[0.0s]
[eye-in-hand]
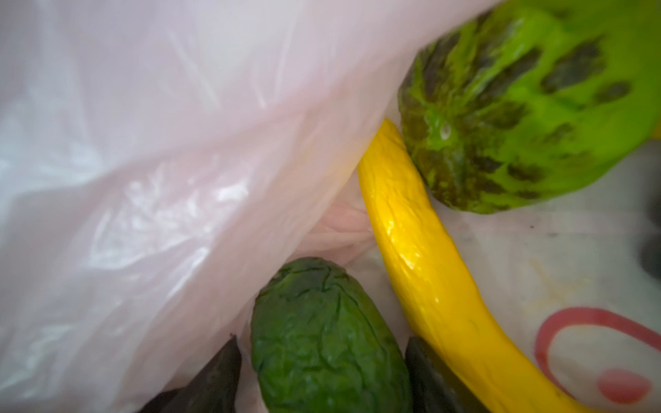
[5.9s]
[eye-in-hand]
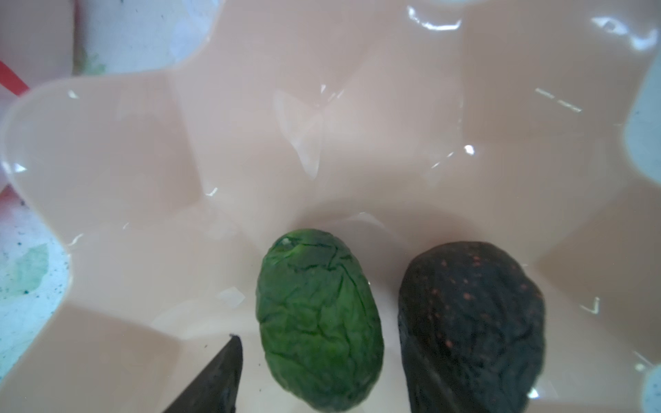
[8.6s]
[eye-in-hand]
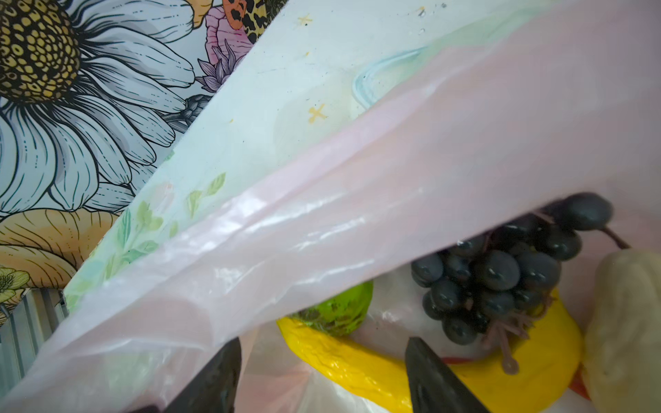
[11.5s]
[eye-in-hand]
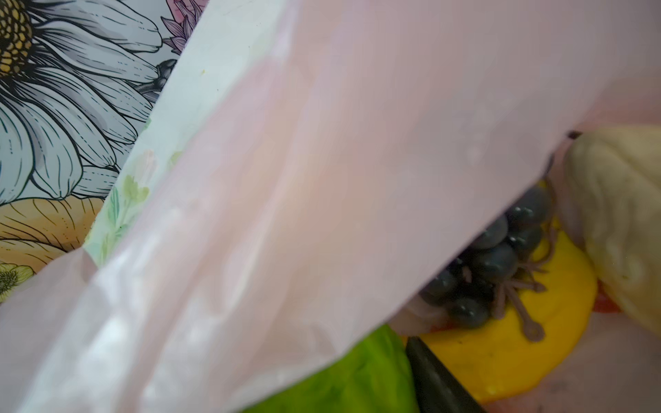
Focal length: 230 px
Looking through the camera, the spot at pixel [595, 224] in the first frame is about 4.1 inches away.
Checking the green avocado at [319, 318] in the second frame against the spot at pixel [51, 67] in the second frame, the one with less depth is the green avocado at [319, 318] in the second frame.
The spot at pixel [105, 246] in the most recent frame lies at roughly 11.0 inches from the camera.
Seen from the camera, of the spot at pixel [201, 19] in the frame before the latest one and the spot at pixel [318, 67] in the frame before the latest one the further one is the spot at pixel [201, 19] in the frame before the latest one.
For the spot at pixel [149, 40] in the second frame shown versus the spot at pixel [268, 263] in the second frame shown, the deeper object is the spot at pixel [149, 40] in the second frame shown.
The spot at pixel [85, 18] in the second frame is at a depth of 5.5 inches.
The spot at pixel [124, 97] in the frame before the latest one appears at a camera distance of 11.7 inches.
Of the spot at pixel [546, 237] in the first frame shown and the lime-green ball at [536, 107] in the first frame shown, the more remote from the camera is the spot at pixel [546, 237] in the first frame shown.
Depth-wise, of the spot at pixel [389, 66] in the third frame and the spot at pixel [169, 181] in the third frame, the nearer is the spot at pixel [389, 66] in the third frame.
